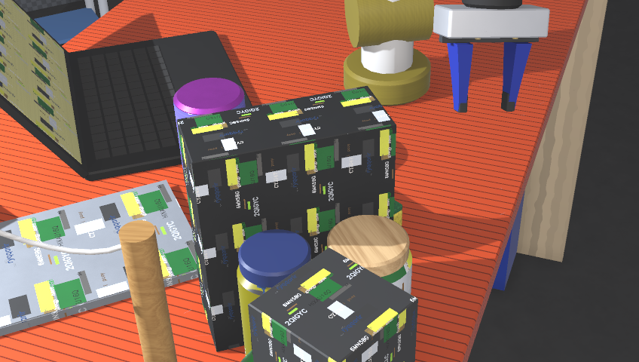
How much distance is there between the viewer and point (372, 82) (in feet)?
3.567

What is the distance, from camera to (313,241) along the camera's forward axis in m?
0.730

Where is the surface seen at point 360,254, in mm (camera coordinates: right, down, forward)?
(32, 57, 679)

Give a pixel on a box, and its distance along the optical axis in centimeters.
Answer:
(280, 182), 68.7 centimeters

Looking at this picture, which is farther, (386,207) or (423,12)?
(423,12)

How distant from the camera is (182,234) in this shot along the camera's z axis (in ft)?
2.913

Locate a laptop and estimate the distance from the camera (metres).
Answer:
(102, 93), 1.124 metres

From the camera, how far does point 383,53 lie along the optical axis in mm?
1084

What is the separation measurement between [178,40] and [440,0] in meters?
0.411

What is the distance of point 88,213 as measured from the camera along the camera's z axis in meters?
0.921

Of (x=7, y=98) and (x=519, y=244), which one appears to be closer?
(x=7, y=98)

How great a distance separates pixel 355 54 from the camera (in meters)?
1.145

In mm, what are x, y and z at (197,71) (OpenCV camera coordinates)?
(-162, -145, 1167)

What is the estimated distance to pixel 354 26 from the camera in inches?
42.19

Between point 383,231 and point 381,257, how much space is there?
3.3 centimetres

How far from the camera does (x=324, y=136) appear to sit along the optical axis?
676 mm

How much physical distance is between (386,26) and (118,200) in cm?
37.5

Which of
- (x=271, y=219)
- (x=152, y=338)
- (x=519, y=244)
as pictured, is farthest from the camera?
(x=519, y=244)

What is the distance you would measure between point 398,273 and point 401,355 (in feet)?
0.563
